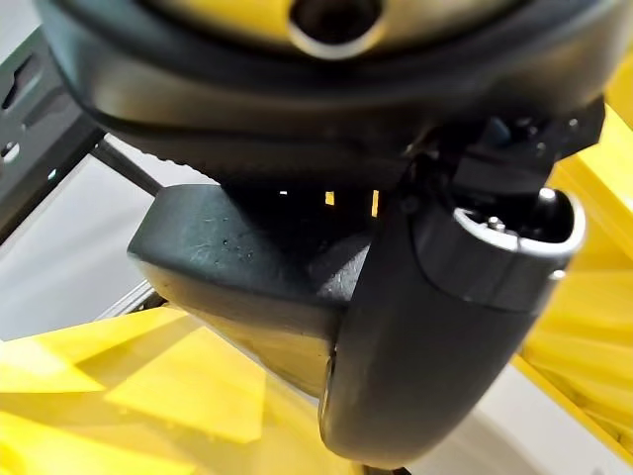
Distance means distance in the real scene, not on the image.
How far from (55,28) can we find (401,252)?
2.63 inches

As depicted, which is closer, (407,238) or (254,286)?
(407,238)

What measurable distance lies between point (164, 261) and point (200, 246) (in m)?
0.011

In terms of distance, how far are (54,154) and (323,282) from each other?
20.2 centimetres

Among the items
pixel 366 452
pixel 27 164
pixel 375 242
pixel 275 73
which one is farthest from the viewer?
pixel 27 164

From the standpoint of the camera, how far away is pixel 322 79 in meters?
0.044

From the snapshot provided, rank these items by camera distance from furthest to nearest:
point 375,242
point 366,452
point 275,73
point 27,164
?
point 27,164 > point 366,452 > point 375,242 > point 275,73

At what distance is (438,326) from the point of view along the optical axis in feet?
0.197

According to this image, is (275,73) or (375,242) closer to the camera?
(275,73)

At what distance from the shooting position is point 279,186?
82mm

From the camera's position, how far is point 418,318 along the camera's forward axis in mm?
61

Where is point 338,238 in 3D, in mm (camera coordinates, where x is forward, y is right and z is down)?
(82, 2, -3)

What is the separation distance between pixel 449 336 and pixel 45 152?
234mm

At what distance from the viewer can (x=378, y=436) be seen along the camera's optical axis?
0.080m

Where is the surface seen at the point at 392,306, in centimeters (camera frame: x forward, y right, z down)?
(6.2, 1.3, 1.2)

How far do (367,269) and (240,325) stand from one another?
48 millimetres

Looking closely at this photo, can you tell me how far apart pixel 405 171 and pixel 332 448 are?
87 millimetres

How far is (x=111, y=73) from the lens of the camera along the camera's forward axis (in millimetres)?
48

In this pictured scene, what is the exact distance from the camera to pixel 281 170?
0.066 m

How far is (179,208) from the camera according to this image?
0.094 metres

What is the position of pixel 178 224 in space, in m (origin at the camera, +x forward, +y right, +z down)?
(0.091, -0.046, -0.008)

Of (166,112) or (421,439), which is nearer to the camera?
(166,112)

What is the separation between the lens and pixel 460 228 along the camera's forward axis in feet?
0.172
